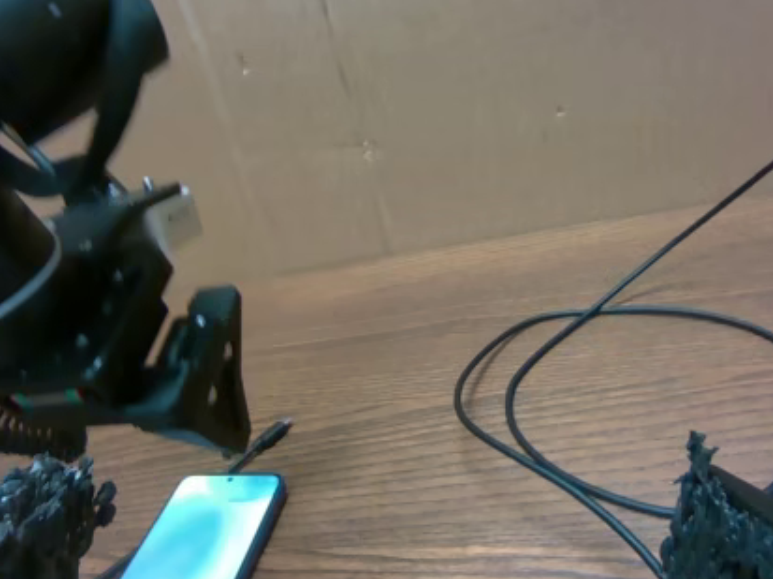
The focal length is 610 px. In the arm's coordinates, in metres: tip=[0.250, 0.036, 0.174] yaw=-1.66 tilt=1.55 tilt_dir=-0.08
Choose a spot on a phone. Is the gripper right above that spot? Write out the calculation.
Phone: pixel (191, 566)
Going straight down, the gripper lands: below the image
Error right in the image ≈ -0.158 m
Error up in the image ≈ 0.153 m
Image right, in the arm's axes = (cos(yaw), sin(yaw)) = (cos(-1.66), sin(-1.66)) = (-0.089, -0.996)
Image up, in the arm's axes = (-sin(yaw), cos(yaw)) = (0.996, -0.089)
Move = error right × image right + error up × image up = -0.158 × (-0.089, -0.996) + 0.153 × (0.996, -0.089) = (0.166, 0.144) m
New position = tip + move = (0.250, 0.036) + (0.166, 0.144) = (0.416, 0.180) m
Length of the move = √(0.166² + 0.144²) = 0.220 m
Lined up (within 0.02 m)? 0.220 ≥ 0.02, so no
